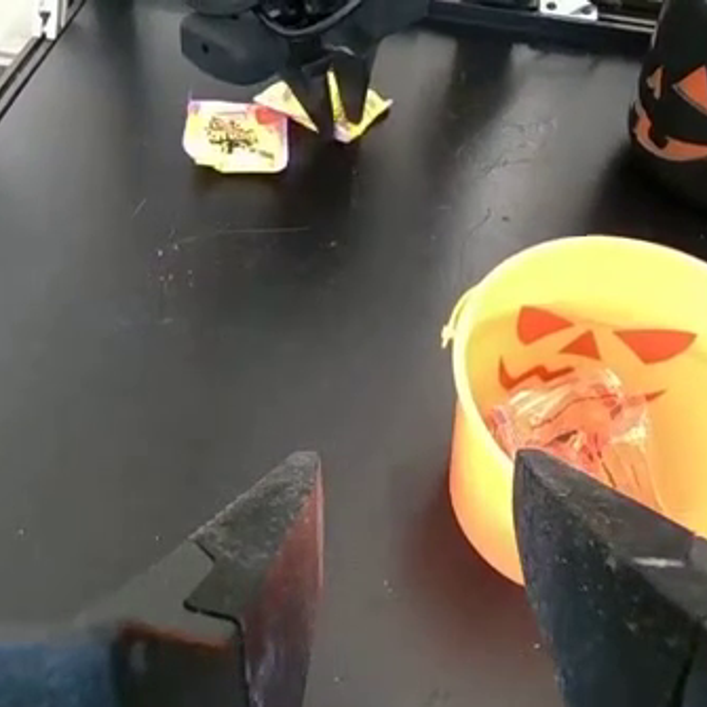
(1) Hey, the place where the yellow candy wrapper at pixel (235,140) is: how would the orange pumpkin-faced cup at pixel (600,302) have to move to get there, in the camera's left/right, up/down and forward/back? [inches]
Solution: left by 7.9 in / up by 5.2 in / forward by 6.3 in
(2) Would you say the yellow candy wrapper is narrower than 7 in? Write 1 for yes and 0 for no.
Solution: 1
